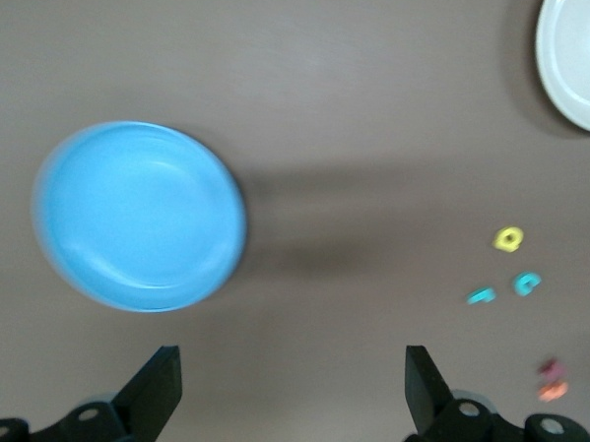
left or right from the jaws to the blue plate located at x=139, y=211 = left
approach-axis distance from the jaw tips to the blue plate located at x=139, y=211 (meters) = 0.235
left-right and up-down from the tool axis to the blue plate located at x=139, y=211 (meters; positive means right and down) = -0.176, -0.041
